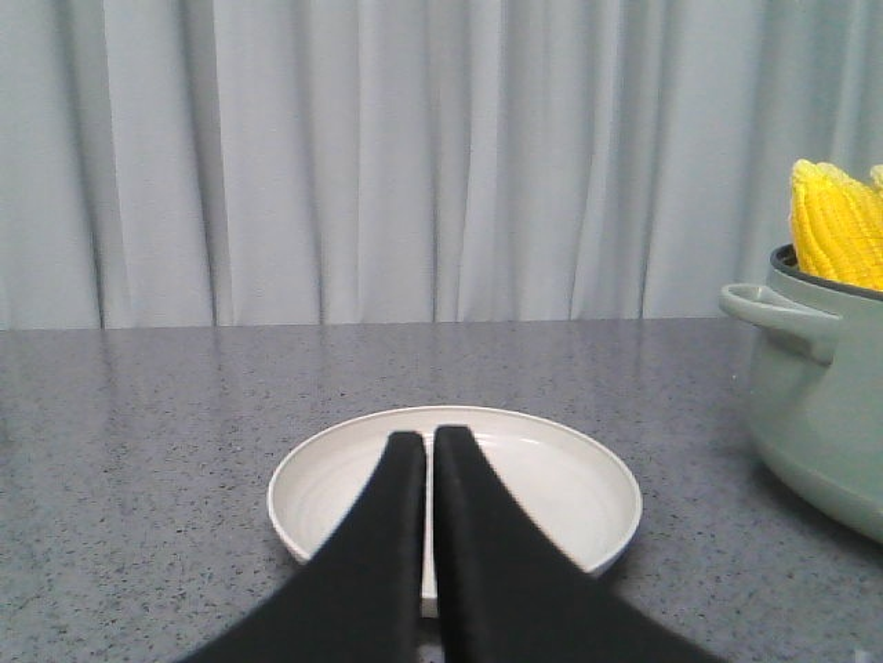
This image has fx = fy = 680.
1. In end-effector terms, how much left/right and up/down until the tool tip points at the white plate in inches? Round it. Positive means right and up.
3, -7
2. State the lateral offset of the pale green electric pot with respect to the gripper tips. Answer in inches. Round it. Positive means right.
8
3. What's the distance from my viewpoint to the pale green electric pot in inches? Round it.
14
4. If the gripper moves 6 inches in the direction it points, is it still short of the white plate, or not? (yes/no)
Yes
